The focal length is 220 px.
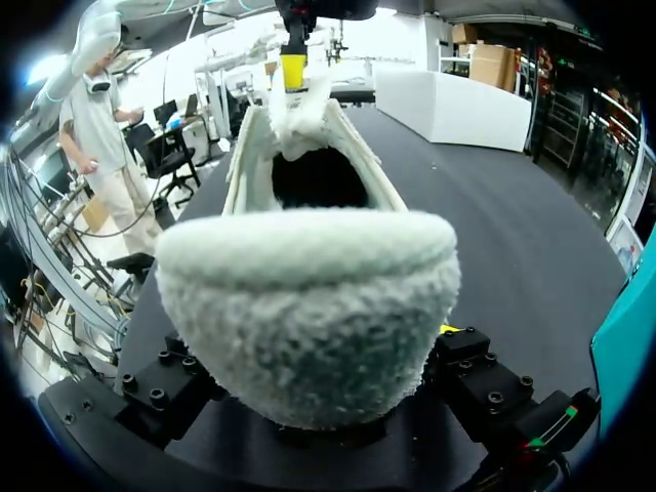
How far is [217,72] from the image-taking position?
1299 mm

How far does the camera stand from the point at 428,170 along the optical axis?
0.262 metres

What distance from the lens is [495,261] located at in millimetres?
145

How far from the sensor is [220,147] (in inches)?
63.74

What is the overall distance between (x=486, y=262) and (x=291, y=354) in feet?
0.572

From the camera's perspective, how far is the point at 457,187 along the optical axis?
0.230m

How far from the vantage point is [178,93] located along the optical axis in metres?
3.034

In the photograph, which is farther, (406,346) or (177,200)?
(177,200)

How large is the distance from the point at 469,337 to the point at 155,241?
1582 mm

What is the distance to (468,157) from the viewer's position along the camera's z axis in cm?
30.5

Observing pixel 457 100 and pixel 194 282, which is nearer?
pixel 194 282

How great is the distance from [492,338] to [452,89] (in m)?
0.390

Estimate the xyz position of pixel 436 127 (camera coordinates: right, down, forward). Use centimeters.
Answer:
(19.9, -21.0, 32.7)

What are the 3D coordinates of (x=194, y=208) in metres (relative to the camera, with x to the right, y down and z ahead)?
(-0.176, -0.043, 0.244)

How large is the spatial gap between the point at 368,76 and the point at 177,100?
4.007m

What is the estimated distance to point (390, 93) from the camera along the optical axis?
1.541 ft

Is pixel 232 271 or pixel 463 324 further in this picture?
pixel 463 324

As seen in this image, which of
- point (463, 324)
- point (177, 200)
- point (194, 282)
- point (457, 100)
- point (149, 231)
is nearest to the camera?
point (194, 282)

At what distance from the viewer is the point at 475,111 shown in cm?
29.4

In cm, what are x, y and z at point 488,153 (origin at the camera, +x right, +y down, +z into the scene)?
(32.6, -17.9, 32.8)

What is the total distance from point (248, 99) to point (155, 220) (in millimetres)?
3411

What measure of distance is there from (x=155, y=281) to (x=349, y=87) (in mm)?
1851

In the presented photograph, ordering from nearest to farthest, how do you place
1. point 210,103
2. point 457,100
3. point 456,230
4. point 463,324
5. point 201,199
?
point 463,324 < point 456,230 < point 201,199 < point 457,100 < point 210,103
